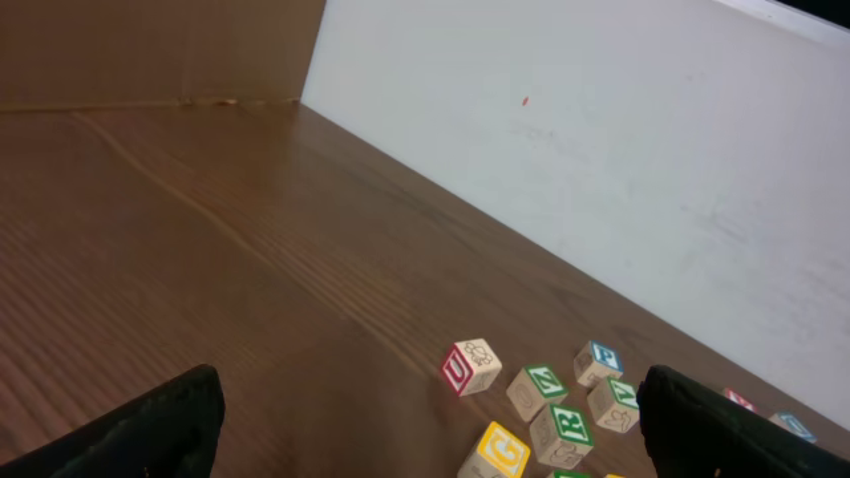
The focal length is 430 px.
- remaining fingertip advance to the block at (470, 365): 174 mm.
- left or right from the gripper to the small cube at (535, 391): Right.
- fingertips to the small cube at (535, 391) along approach axis: 172 mm.
- the block at (470, 365) lateral side relative to the gripper: Right.
